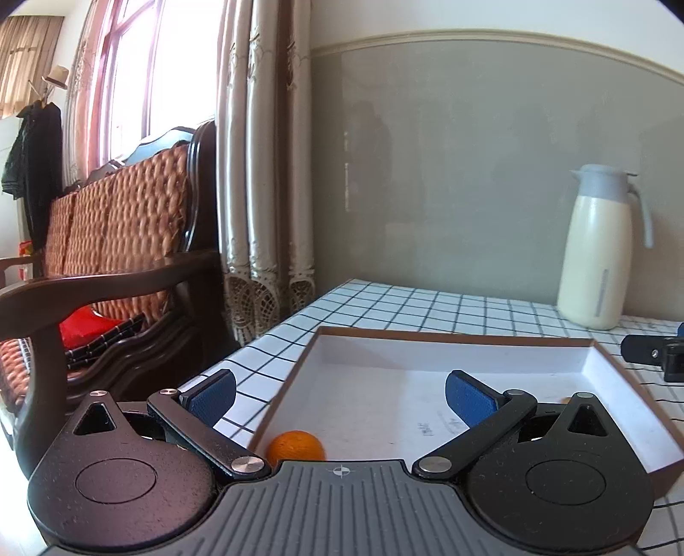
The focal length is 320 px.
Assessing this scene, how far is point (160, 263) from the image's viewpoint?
0.617 metres

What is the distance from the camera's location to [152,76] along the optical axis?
3.281 feet

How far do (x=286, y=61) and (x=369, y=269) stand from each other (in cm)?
51.4

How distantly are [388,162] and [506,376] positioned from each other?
49.4 cm

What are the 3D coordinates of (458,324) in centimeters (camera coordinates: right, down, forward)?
(18.1, 4.4, 47.1)

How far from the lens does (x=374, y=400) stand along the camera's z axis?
29.5 centimetres

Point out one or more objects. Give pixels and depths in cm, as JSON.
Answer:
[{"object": "small orange fruit", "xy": [294, 445], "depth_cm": 19.3}, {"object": "cream thermos jug", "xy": [598, 248], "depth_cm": 38.9}, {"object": "dark wooden sofa", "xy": [106, 265], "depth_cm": 85.9}]

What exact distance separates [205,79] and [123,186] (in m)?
0.482

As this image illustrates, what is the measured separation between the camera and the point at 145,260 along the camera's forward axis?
0.737 m

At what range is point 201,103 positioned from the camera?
0.922 m

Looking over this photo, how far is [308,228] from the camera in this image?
0.678 m

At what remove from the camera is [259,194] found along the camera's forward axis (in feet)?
1.988

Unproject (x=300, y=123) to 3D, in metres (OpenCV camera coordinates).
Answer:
(-0.086, -0.359, 0.599)

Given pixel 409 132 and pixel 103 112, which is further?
pixel 103 112

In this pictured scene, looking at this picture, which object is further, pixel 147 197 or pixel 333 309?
pixel 147 197

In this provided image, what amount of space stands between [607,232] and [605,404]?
291 mm

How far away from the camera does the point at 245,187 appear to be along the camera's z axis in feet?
2.006
